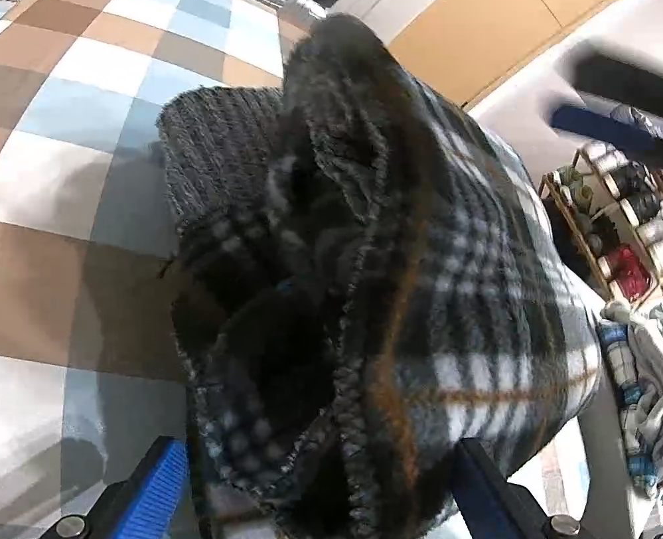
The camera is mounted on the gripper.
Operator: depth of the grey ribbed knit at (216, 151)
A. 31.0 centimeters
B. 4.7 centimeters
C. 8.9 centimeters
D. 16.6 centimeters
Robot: D.
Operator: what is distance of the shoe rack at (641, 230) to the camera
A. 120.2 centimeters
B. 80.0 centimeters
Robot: A.
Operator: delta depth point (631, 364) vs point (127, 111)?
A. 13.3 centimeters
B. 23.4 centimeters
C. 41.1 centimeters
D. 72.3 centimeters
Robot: B.
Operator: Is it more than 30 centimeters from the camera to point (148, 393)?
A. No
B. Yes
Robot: A.
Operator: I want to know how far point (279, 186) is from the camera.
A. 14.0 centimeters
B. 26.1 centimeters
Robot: A.
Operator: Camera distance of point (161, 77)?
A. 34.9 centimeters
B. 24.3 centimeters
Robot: B.
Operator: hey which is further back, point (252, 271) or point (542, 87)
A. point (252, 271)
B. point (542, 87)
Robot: B.
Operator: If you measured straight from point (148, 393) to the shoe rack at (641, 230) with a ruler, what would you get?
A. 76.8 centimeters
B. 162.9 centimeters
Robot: B.
